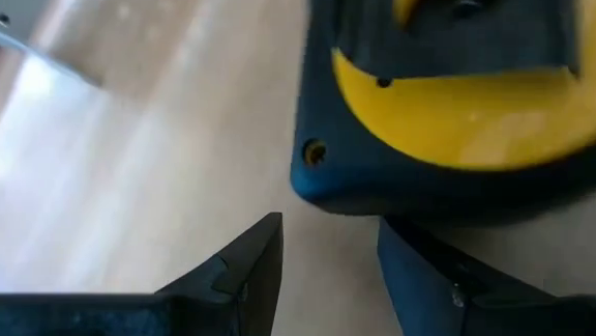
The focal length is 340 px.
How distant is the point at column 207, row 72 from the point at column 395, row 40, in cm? 11.3 cm.
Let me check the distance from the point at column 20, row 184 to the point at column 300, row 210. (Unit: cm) 18.7 cm.
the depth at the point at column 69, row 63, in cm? 20.9 cm.
